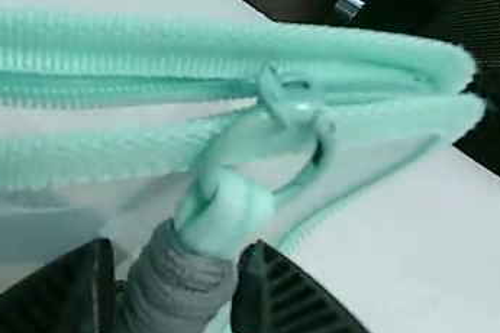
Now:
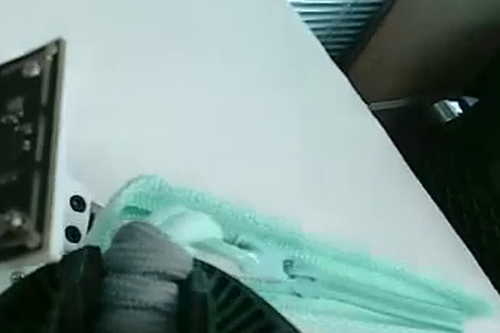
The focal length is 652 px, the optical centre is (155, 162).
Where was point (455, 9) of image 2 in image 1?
out of view
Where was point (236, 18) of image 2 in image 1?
out of view
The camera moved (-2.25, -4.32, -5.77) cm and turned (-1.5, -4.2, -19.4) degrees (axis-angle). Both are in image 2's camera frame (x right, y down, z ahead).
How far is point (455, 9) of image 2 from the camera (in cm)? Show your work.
Same point in image 1: out of view, so can't triangulate
Depth by eye: about 119.4 cm
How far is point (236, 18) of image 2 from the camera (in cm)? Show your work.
Same point in image 1: out of view, so can't triangulate
Depth by eye: about 60.9 cm
